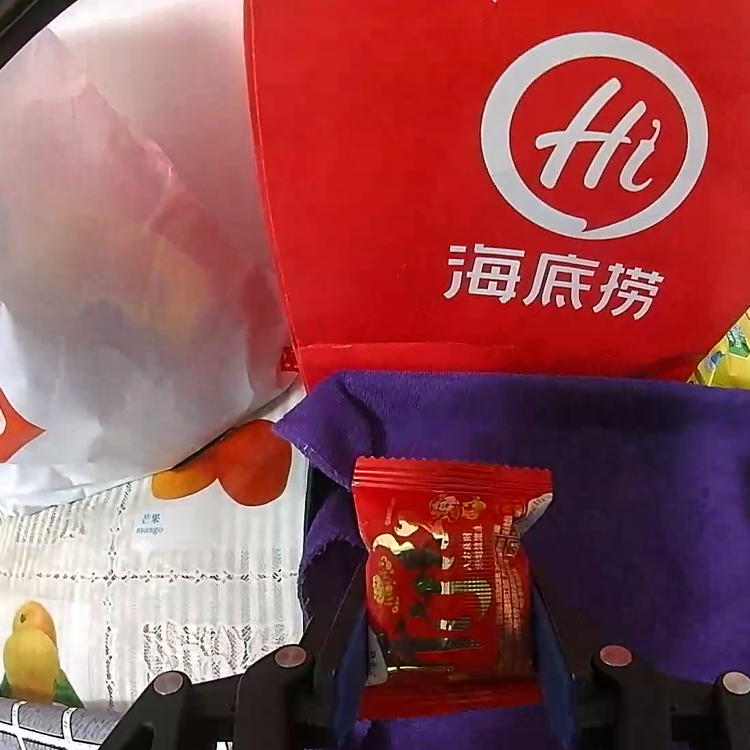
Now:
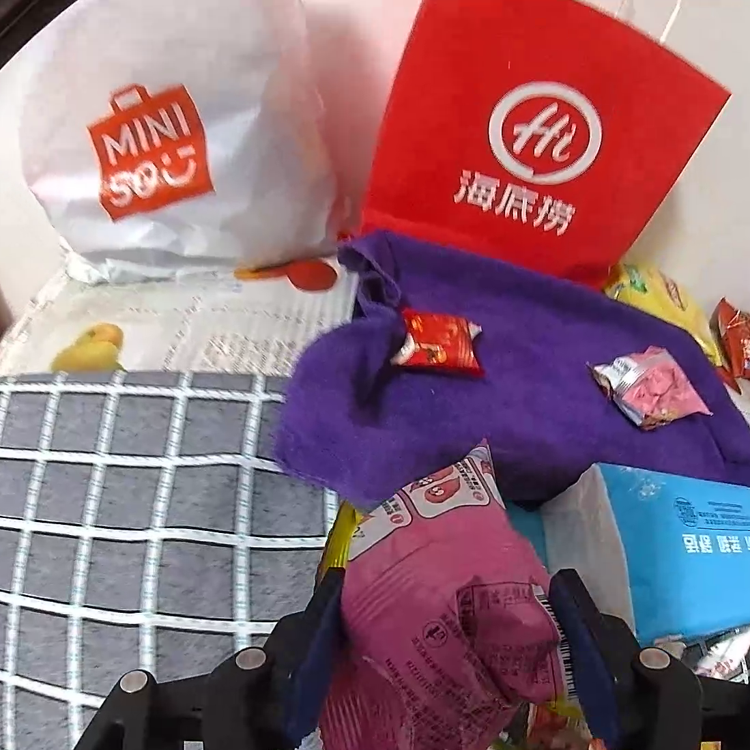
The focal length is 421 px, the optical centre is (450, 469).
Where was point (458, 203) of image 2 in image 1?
[453, 299]
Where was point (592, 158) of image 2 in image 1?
[695, 175]
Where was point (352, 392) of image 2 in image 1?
out of view
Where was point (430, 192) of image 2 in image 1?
[397, 293]
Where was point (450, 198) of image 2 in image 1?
[436, 296]
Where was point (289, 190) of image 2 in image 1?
[153, 372]
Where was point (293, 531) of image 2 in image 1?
out of view
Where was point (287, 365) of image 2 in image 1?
hidden
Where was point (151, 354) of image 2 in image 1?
[89, 663]
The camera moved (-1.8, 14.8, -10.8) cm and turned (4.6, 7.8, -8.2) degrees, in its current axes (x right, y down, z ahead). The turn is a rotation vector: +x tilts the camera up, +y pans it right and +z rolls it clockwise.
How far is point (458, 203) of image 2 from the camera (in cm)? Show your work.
Same point in image 1: (453, 299)
Lens distortion: too large to triangulate
Depth ~ 27.5 cm
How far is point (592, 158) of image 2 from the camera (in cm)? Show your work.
Same point in image 1: (695, 175)
Lens distortion: too large to triangulate
Depth ~ 23.7 cm
